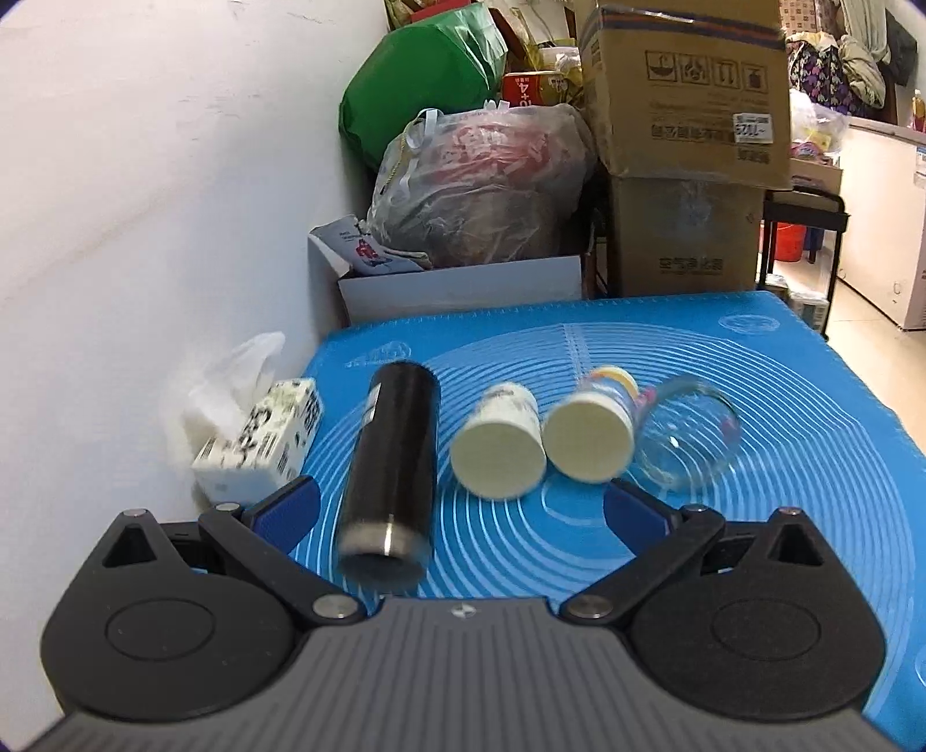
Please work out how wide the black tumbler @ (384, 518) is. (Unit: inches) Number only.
2.4
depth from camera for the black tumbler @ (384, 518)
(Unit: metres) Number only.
0.250
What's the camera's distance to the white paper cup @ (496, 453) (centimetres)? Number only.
30.5
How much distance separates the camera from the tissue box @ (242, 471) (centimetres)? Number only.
32.3
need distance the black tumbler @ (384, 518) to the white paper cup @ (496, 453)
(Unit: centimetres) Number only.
9.6
